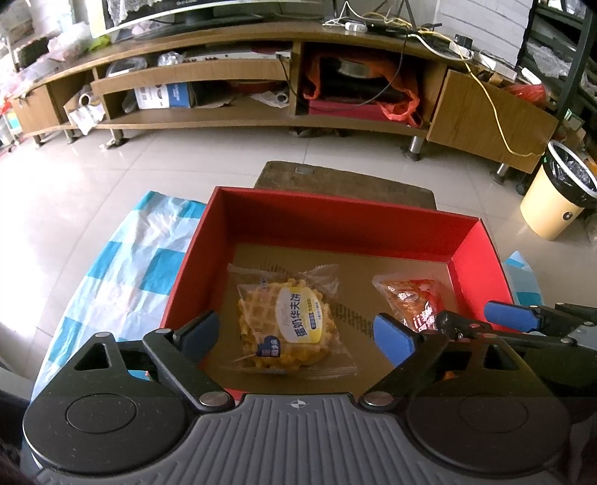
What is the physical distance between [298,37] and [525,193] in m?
0.965

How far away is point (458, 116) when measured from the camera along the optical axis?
2.047 feet

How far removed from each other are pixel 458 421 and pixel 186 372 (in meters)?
0.072

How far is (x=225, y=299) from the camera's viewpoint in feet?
0.842

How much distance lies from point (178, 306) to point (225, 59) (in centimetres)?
69.0

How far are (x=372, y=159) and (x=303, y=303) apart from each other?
73.6 cm

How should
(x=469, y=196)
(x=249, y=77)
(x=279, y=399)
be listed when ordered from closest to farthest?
(x=279, y=399) → (x=249, y=77) → (x=469, y=196)

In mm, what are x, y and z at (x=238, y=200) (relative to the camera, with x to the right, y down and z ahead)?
(-59, -51, 267)

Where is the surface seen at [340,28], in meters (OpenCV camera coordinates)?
(0.120, -0.632, 0.595)

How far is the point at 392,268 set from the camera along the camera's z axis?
29.4 cm

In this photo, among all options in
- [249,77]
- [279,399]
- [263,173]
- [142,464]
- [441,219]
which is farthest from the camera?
[249,77]

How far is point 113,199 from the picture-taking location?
71.6 centimetres

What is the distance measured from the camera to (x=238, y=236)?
298 millimetres

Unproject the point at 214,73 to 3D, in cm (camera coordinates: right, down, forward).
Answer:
(-22.4, -48.0, 61.5)

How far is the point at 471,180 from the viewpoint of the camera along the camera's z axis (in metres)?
0.828

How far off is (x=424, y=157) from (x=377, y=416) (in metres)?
0.997

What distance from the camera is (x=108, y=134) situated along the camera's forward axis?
0.927 meters

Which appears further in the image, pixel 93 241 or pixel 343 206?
pixel 93 241

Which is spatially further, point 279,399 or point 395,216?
point 395,216

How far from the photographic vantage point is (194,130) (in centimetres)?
91.9

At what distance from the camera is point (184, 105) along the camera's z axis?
788mm

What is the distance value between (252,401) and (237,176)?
0.773 metres
